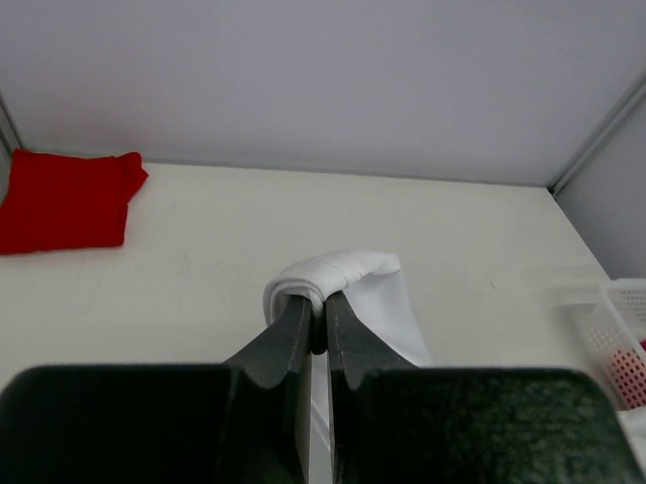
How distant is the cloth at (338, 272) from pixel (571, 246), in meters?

About 0.889m.

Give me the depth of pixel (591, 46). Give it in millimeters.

Its depth is about 743mm.

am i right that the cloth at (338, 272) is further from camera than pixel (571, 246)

no

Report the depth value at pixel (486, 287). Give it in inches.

Maybe 28.4in.

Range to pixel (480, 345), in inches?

Somewhere near 25.0in.

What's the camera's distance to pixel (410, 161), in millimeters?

Depth: 898mm.

